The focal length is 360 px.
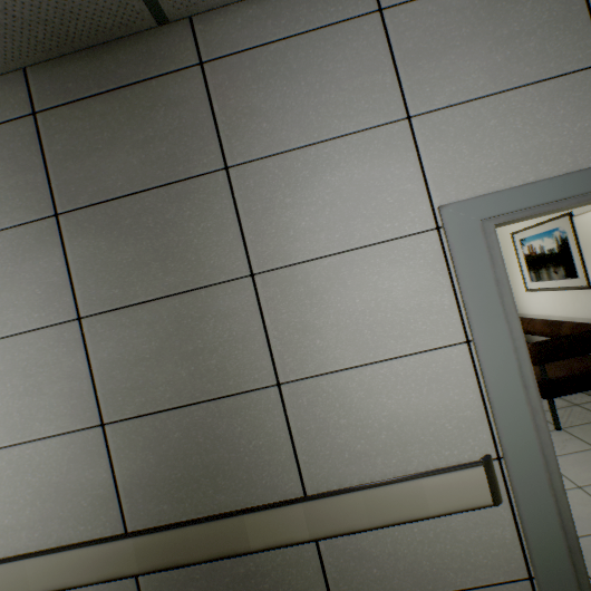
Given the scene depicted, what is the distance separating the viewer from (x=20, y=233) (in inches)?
65.2

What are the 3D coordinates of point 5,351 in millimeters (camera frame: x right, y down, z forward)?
(-1333, 258, 1655)

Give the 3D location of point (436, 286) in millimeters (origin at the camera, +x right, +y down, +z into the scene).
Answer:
(593, -40, 1492)

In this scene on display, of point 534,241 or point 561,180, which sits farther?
point 534,241

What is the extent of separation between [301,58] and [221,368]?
140cm

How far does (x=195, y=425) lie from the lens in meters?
1.57

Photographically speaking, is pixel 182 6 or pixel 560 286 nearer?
pixel 182 6

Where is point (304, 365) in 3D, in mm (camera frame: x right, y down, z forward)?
(42, 299, 1535)

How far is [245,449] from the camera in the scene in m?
1.55

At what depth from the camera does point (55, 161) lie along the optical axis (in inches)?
64.8

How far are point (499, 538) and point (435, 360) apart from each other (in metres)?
0.76

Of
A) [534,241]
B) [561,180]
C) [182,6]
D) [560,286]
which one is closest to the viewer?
[561,180]

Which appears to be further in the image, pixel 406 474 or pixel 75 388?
pixel 75 388

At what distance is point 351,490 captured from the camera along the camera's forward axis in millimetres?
1467

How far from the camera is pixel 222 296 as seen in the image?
61.8 inches

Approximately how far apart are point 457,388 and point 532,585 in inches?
33.0

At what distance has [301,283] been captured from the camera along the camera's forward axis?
1.54 metres

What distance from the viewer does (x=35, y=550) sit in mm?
1629

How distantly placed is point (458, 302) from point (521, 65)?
3.37 feet

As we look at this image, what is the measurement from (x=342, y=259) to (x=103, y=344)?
1.13 metres

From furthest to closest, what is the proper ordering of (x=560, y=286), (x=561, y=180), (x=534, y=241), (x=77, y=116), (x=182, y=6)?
(x=534, y=241) → (x=560, y=286) → (x=77, y=116) → (x=182, y=6) → (x=561, y=180)

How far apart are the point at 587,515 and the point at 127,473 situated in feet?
10.1

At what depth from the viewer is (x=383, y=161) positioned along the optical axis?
4.98 feet
